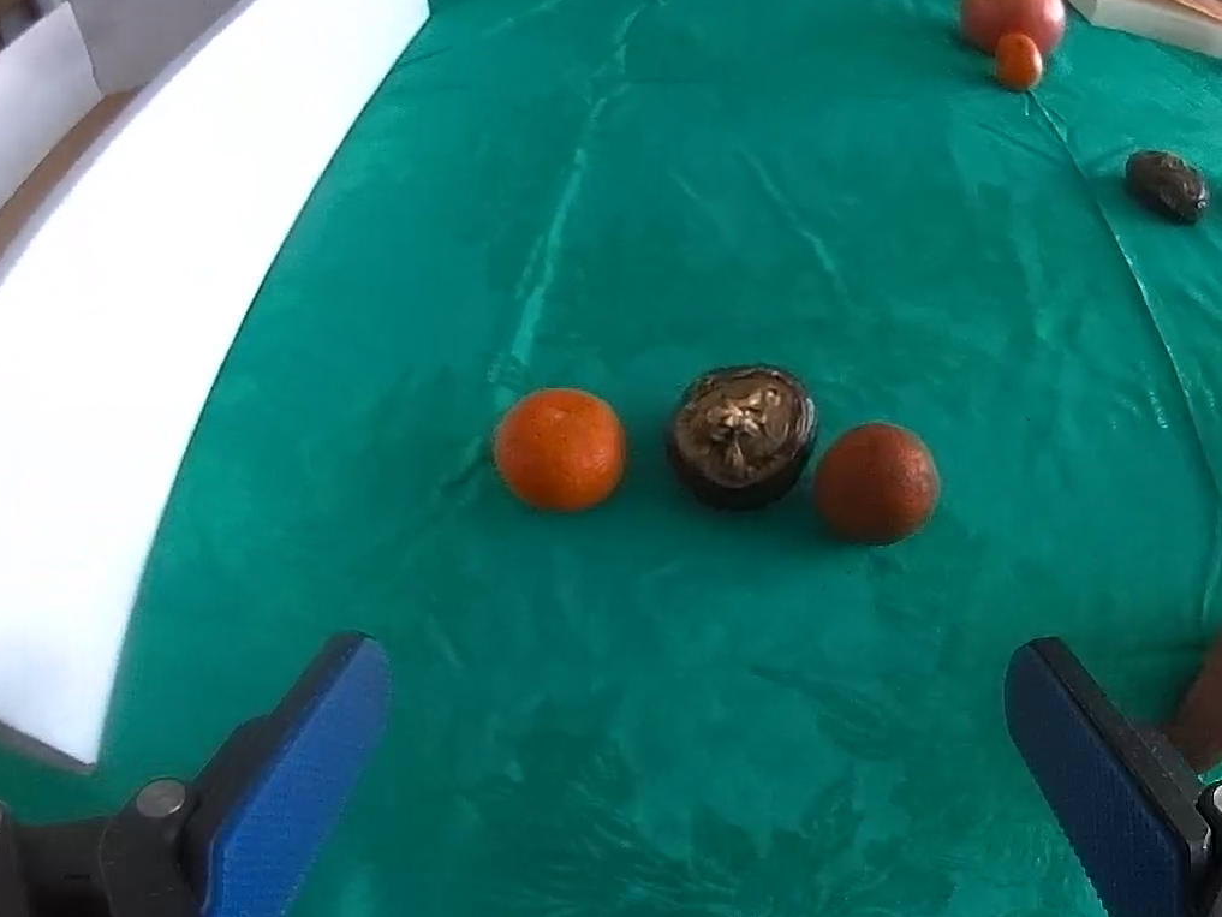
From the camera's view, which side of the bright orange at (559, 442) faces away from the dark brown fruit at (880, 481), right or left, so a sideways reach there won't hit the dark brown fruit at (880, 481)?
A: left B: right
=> A: left
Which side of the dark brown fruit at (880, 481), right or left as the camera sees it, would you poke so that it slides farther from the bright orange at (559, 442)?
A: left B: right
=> A: left
